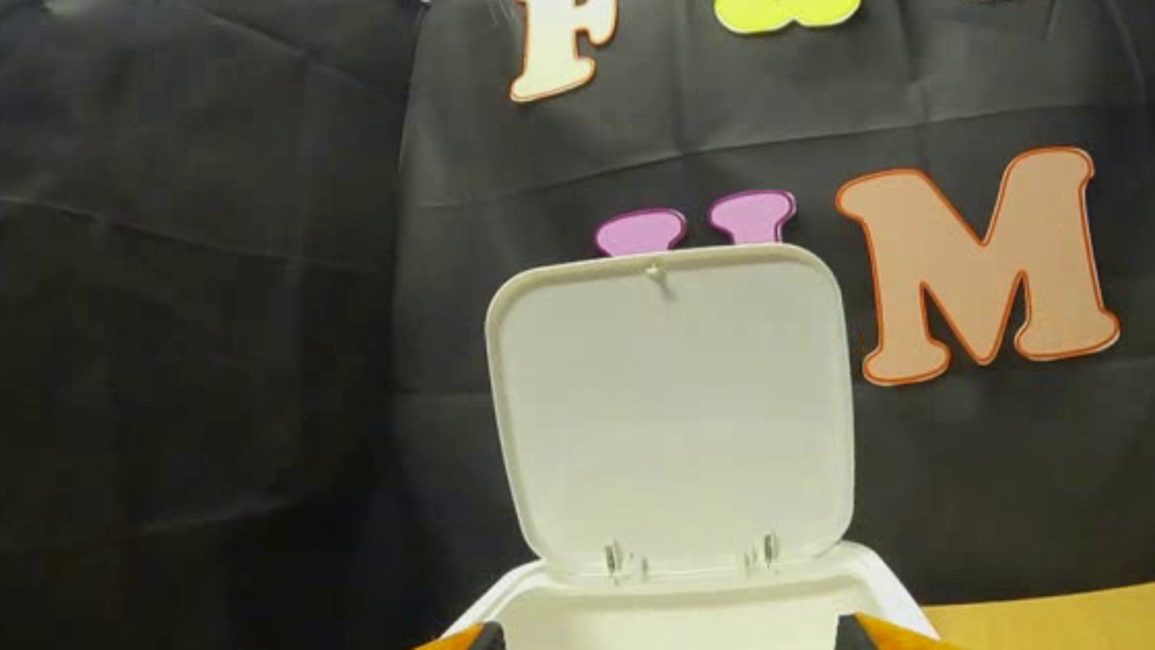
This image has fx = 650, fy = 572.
How wide is the lid at [671, 353] from the gripper's point of view? A rough figure will do. about 194 mm
Estimate depth: the lid at [671, 353]. A rough figure will do. about 338 mm
